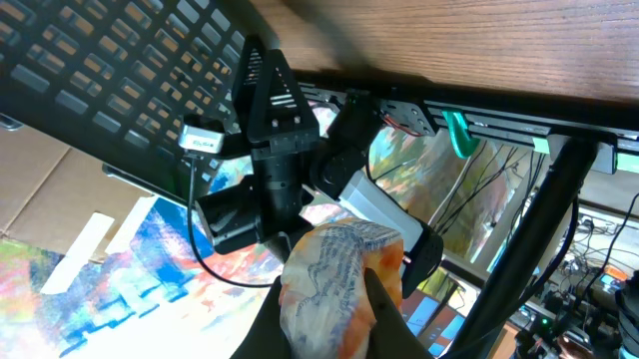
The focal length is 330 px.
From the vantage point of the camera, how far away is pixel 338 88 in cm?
46.7

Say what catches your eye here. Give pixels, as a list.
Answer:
- orange-and-white snack packet [337,279]

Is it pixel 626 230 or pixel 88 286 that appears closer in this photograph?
pixel 88 286

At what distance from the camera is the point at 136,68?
1.180 ft

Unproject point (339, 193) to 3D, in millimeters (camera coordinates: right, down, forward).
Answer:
(30, 20, 420)

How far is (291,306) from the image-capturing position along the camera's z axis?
71 millimetres

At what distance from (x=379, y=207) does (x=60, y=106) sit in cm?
39.3

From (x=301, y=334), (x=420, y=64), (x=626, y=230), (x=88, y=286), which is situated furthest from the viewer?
(x=626, y=230)

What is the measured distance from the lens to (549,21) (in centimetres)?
21.5

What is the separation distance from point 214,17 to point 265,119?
0.189m

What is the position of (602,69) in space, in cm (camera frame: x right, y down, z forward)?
(19.9, -7.6, 22.4)

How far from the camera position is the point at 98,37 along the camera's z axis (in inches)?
12.81

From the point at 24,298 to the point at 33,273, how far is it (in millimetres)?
61

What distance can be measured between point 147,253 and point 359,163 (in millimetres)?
717

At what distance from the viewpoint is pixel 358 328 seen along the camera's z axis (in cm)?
6.8

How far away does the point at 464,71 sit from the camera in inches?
12.21

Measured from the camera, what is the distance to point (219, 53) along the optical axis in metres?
0.421

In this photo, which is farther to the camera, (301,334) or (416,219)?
(416,219)
